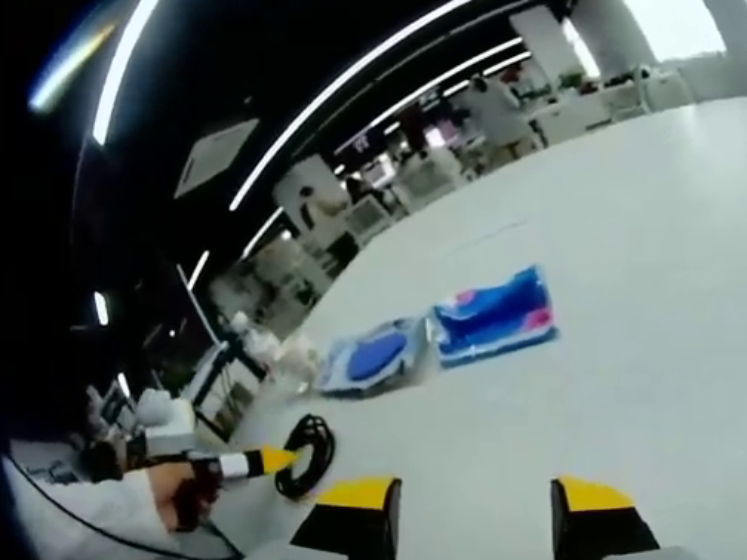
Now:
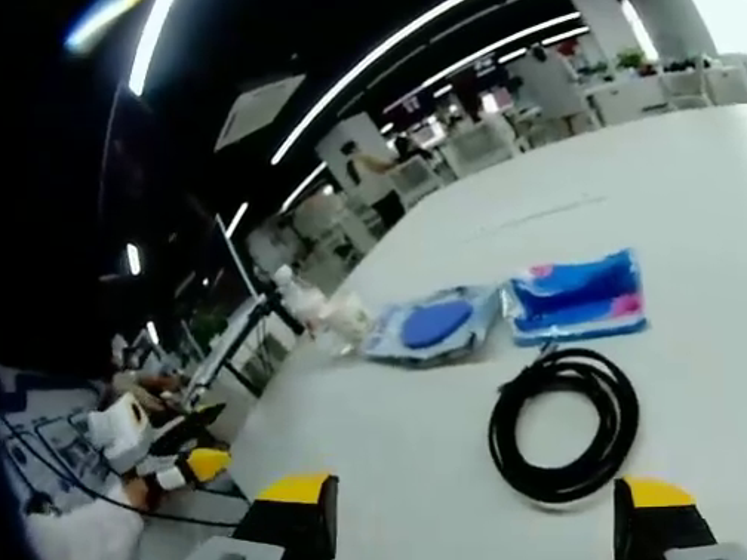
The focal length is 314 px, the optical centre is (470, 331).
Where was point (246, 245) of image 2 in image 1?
[209, 294]
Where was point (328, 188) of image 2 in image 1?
[286, 233]
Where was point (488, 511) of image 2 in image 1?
[420, 518]
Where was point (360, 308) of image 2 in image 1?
[311, 348]
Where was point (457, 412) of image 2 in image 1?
[393, 433]
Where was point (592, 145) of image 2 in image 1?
[527, 169]
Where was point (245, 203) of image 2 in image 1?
[206, 251]
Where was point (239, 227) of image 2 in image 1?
[201, 276]
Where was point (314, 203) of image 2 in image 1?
[274, 249]
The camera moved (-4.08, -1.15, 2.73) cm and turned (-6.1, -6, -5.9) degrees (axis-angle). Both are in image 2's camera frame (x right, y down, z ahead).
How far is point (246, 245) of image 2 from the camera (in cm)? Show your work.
Same point in image 1: (209, 294)
Lens distortion: too large to triangulate
Estimated depth ≈ 418.6 cm
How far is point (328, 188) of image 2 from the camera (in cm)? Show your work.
Same point in image 1: (286, 233)
Lens distortion: too large to triangulate
Estimated depth ≈ 451.1 cm
